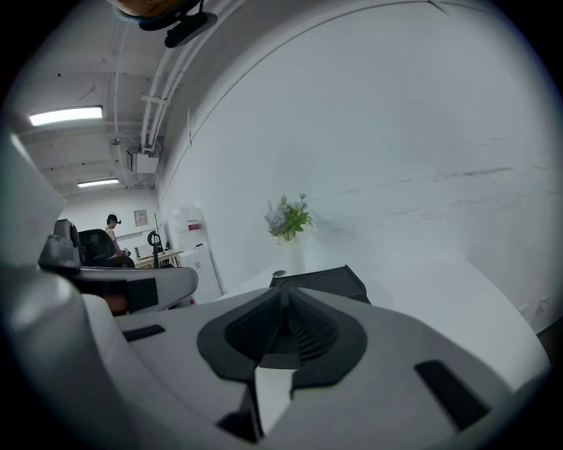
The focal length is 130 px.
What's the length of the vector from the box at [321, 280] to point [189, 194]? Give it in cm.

That's roughly 175.2 centimetres.

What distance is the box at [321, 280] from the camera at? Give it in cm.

Its depth is about 35.2 centimetres.

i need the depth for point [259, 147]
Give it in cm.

Around 68.8 centimetres.

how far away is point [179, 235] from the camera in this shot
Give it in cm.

111.7 centimetres, roughly.

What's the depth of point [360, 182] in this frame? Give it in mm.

It's 446 millimetres away.

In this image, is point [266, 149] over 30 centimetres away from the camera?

Yep

